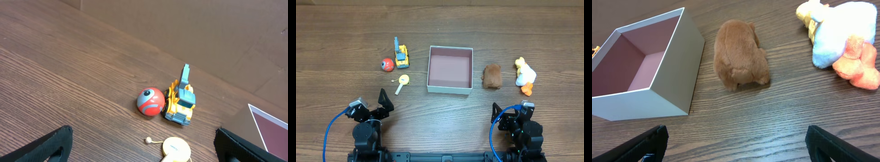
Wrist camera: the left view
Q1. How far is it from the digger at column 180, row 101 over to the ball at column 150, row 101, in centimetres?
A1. 6.7 cm.

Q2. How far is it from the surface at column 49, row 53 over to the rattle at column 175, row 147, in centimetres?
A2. 35.1 cm.

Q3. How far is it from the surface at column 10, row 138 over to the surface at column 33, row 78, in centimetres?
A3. 12.4 cm.

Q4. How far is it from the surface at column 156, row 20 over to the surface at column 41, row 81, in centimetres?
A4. 42.9 cm.

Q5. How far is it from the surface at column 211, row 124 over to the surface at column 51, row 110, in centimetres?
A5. 35.8 cm.

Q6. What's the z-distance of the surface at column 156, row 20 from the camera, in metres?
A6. 0.548 m.

